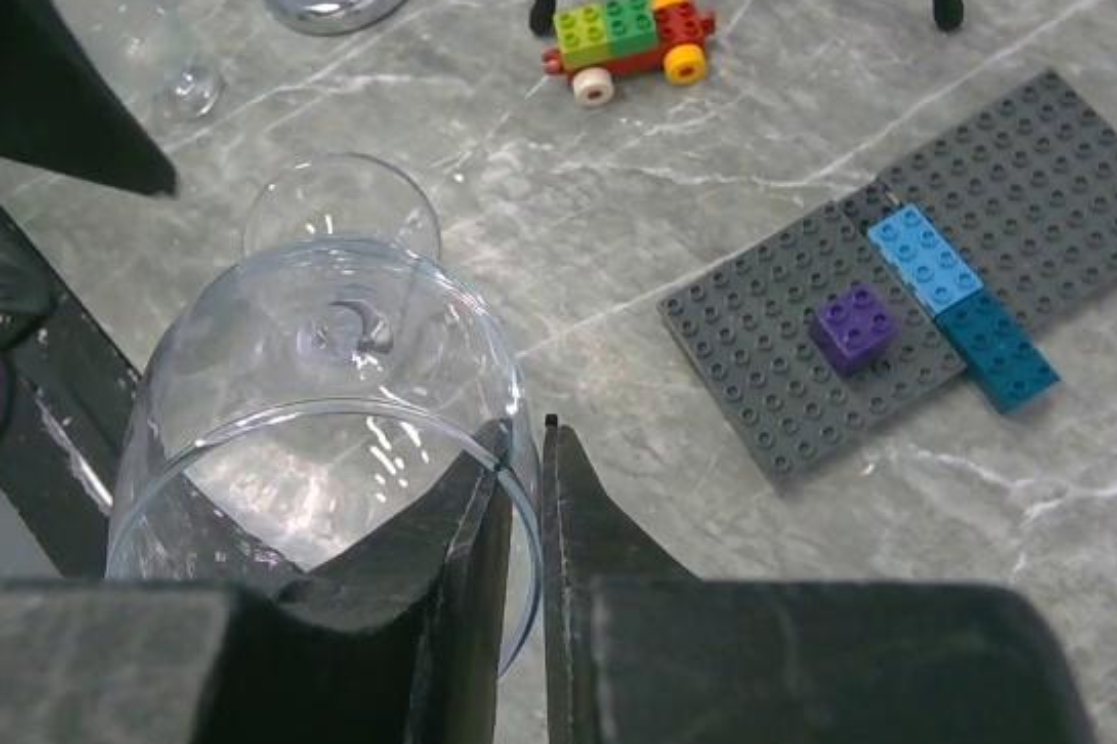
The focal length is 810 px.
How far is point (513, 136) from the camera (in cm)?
57.0
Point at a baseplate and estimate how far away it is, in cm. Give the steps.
Pixel: (738, 322)
Edge pixels: (714, 397), (898, 281)
Apparent size = √((898 − 714)² + (397 − 281)²) = 218 px
Physical size ≈ 12.9 cm
Depth = focal length × physical size ÷ apparent size = 810 × 12.9 ÷ 218 = 47.9 cm
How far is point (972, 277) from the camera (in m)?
0.453
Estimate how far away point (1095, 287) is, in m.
0.453
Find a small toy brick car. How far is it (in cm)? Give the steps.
Pixel: (630, 35)
Edge pixels: (546, 66), (714, 26)
Apparent size = √((714 − 546)² + (66 − 26)²) = 173 px
Physical size ≈ 11.7 cm
Depth = focal length × physical size ÷ apparent size = 810 × 11.7 ÷ 173 = 54.8 cm
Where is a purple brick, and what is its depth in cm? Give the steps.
Pixel: (853, 326)
Edge pixels: (822, 352), (884, 305)
Apparent size = √((884 − 822)² + (352 − 305)²) = 78 px
Physical size ≈ 4.1 cm
Depth = focal length × physical size ÷ apparent size = 810 × 4.1 ÷ 78 = 42.6 cm
